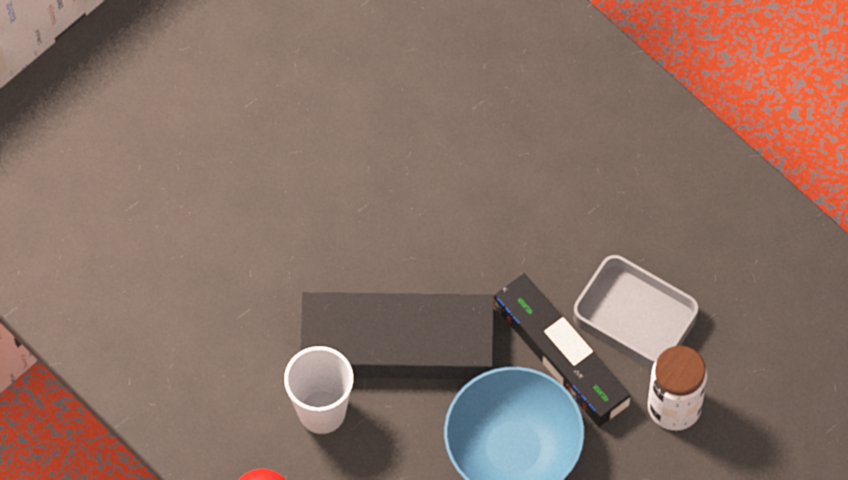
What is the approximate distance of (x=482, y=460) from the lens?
167.15 inches

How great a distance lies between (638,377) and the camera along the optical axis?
14.075 ft

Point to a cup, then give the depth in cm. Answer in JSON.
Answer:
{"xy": [319, 388], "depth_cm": 427.6}

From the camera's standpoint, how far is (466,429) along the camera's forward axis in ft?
13.940

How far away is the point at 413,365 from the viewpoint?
4.253 metres

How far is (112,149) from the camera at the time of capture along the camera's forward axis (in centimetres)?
441.2

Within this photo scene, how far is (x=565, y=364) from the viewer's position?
4.257 m

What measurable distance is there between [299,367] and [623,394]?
37.7 cm

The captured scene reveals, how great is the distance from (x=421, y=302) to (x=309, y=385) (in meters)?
0.163

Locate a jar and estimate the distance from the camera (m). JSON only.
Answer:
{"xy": [677, 388], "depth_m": 4.151}

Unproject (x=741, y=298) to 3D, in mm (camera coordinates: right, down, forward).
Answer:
(375, 69, 4328)

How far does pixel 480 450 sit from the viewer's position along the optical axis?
425.1cm

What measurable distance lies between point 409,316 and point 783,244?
45.9 centimetres

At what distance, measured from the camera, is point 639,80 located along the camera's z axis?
4.441m

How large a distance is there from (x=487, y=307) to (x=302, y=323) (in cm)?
21.7

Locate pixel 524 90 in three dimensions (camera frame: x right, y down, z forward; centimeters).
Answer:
(12.2, -18.1, 443.7)
